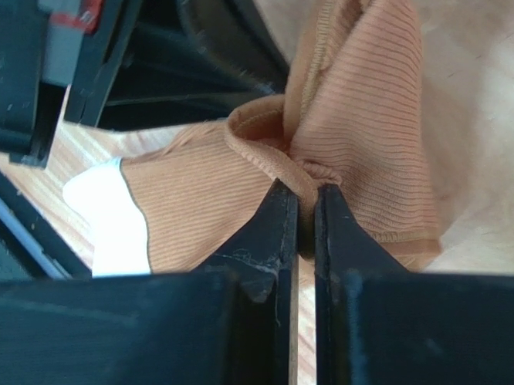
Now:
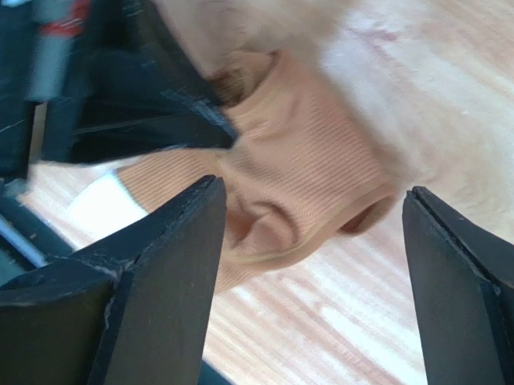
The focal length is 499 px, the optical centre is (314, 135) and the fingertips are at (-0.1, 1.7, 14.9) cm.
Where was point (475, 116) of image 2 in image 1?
[504, 121]
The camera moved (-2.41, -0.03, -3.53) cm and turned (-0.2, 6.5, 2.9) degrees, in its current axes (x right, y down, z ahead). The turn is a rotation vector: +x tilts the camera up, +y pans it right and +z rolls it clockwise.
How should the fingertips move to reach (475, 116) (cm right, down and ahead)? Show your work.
In image 1: (504, 121)
Lens distortion: small
Corrected for the turn = (504, 121) rotated by (0.2, -6.5, -2.9) degrees = (441, 112)
Parallax in x = 441 - 475 = -34 px
Pixels from centre = 441 - 314 = 127 px
Depth = (focal length * move right - pixels from centre * move ahead) / parallax = (499 * (-2.41) - 127 * (-3.53)) / (-34) = (-1202.59 - (-448.31)) / (-34) = -754.28 / (-34) = 22.2 cm
Right of the camera = (x - centre x) * depth / focal length = (475 - 314) * 22.2 / 499 = 7.2 cm
Down from the camera = (y - centre y) * depth / focal length = (116 - 135) * 22.2 / 499 = -0.8 cm
From the fingertips = (right, down, depth) - fingertips = (7.2, -0.8, 22.2) - (-0.1, 1.7, 14.9) = (7.3, -2.5, 7.3) cm
Between the fingers? no
